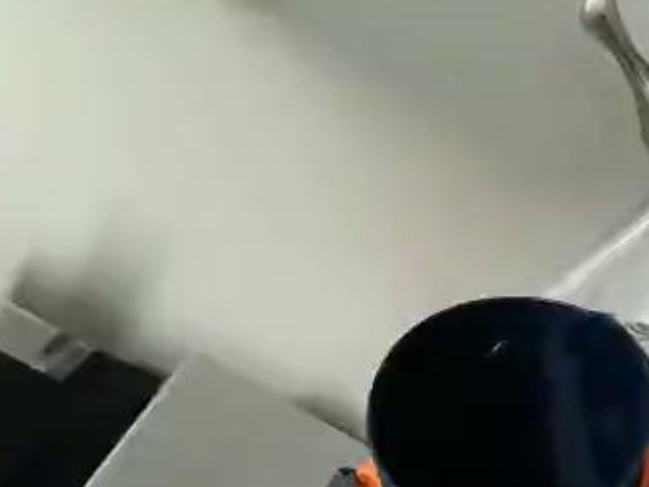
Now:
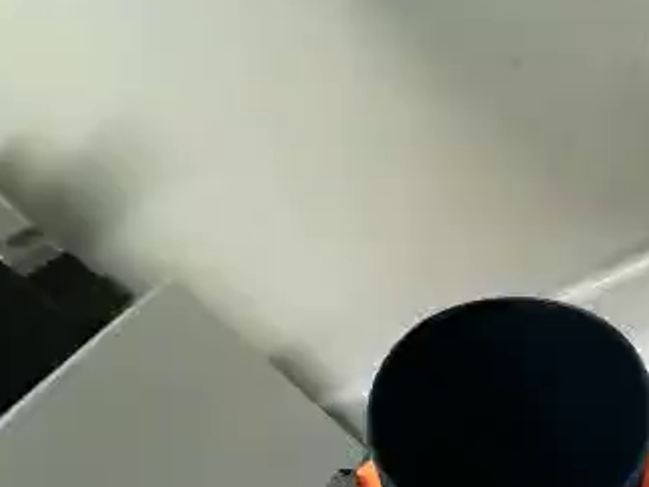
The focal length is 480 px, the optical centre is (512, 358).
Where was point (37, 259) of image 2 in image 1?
[70, 362]
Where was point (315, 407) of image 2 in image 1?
[353, 441]
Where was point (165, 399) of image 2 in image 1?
[209, 465]
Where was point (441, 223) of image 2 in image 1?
[429, 239]
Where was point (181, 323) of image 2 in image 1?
[210, 391]
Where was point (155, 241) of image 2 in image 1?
[173, 320]
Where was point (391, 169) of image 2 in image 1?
[368, 199]
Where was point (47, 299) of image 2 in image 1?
[85, 396]
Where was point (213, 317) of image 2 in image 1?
[239, 379]
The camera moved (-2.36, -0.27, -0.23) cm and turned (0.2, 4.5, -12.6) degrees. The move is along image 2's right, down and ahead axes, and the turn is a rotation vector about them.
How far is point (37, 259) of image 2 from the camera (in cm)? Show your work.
Match in image 1: (70, 362)
Lens distortion: too large to triangulate
Depth by eye ~ 42.1 cm
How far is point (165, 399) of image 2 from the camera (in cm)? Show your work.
Match in image 1: (209, 465)
Lens distortion: small
Without the rotation = (209, 465) rotated by (-0.2, -4.5, 12.6) degrees = (136, 396)
Disparity in x = 136 - 165 = -29 px
Pixels from centre = 136 - 512 = -376 px
Depth = (focal length * move right - pixels from centre * move ahead) / disparity = (480 * (-2.36) - (-376) * (-0.23)) / (-29) = (-1132.8 - 86.48) / (-29) = -1219.28 / (-29) = 42.0 cm
